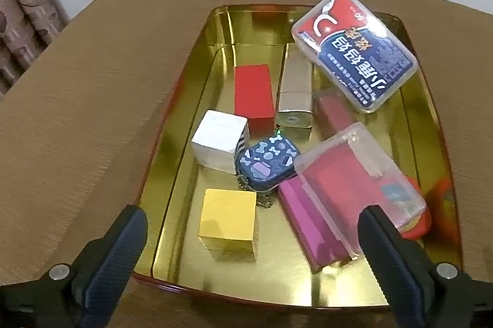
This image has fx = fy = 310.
<question>Would you say the magenta bar at (311, 225) or the gold tray is farther from the camera?</question>
<answer>the gold tray</answer>
<question>In this picture, how far from the camera is the gold cube at (230, 230)?</question>
<answer>approx. 0.159 m</answer>
<question>How far is the red block from me, looking through this camera?</question>
<answer>approx. 0.235 m</answer>
<question>Which has the lower depth value, the silver bar at (295, 90) or the silver cube at (218, 139)?</question>
<answer>the silver cube</answer>
